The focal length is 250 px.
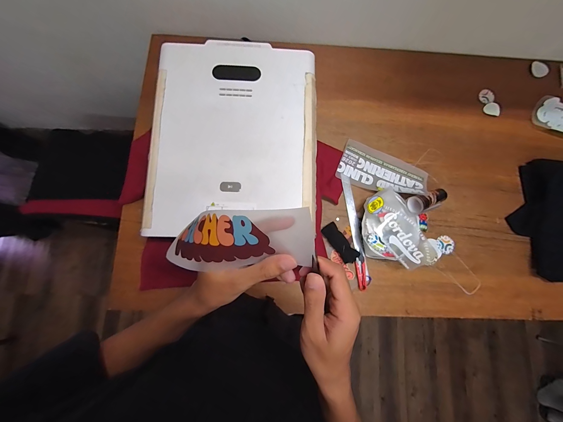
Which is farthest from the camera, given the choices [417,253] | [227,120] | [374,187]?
[374,187]

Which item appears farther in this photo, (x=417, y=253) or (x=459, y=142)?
(x=459, y=142)

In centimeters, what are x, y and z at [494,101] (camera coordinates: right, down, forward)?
(74.4, -38.5, 86.9)

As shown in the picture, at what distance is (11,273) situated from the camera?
1.40m

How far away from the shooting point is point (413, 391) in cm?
140.1

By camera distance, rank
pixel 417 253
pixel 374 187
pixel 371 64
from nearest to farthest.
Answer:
1. pixel 417 253
2. pixel 374 187
3. pixel 371 64

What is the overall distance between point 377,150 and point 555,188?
56.4 centimetres

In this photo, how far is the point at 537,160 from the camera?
80.9 centimetres

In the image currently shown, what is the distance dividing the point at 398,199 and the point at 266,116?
0.46m

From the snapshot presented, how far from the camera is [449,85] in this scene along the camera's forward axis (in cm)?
88.2

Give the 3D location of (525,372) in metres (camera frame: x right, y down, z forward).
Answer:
(1.436, 0.953, 1.464)

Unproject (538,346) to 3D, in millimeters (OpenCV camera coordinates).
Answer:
(1540, 815, 1490)

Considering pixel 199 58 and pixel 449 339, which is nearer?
pixel 199 58

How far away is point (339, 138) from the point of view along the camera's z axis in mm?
811

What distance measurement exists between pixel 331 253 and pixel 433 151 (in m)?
0.48

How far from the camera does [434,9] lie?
0.84 metres

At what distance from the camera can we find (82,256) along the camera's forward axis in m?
1.46

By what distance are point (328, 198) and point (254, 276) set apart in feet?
1.84

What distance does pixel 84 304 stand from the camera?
1476mm

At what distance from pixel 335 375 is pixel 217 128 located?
0.57 meters

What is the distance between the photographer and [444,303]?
2.429ft

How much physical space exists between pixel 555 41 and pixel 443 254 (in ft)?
2.85

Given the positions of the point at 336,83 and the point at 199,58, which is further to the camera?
the point at 336,83
